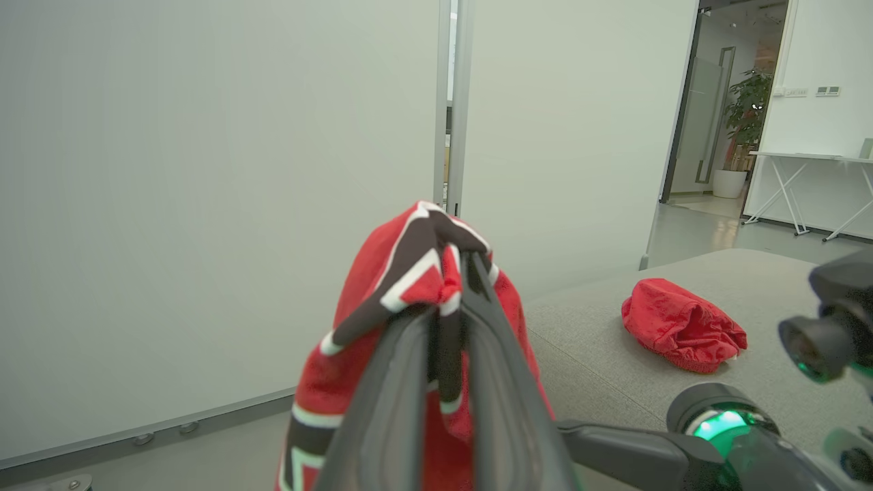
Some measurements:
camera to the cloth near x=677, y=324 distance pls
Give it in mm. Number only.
458
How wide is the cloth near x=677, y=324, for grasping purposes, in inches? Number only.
4
